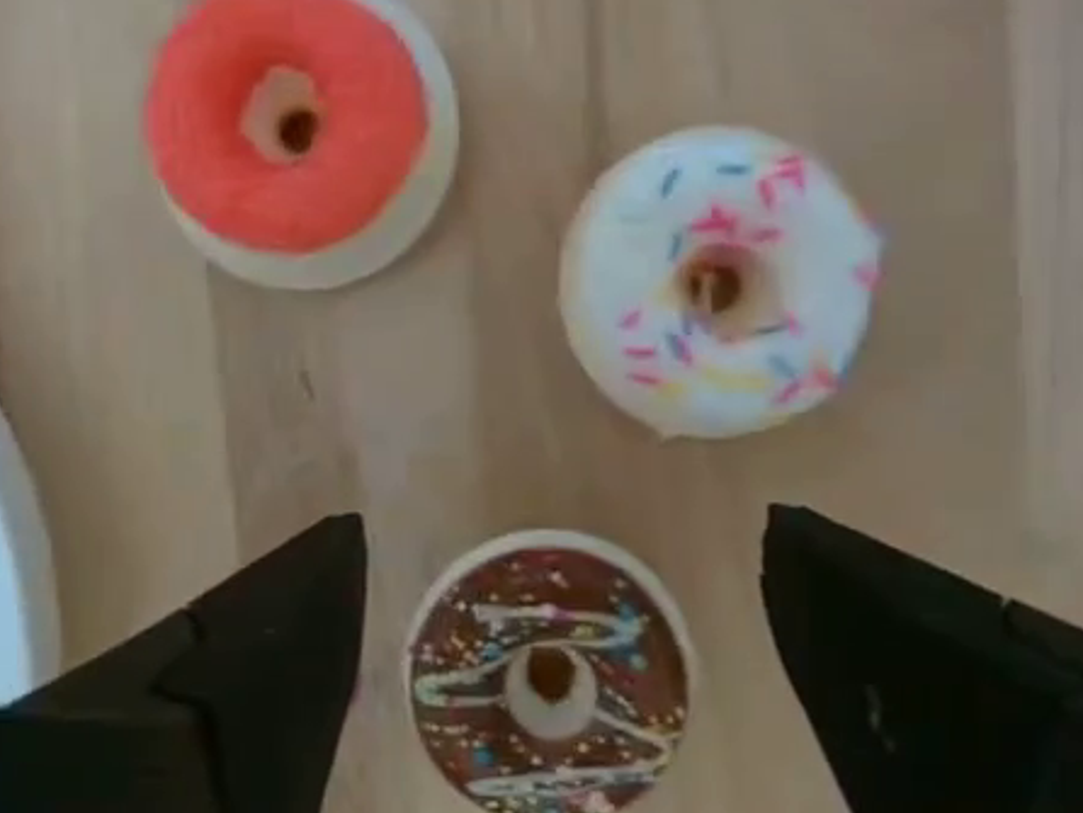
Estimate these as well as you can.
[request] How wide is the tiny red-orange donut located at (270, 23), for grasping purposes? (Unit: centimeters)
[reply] approximately 4.2 centimeters
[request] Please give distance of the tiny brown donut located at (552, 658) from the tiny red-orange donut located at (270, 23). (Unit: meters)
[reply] approximately 0.106 meters
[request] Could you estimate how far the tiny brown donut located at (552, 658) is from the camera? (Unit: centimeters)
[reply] approximately 12.5 centimeters
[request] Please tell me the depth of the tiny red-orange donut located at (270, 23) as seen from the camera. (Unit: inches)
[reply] approximately 4.6 inches
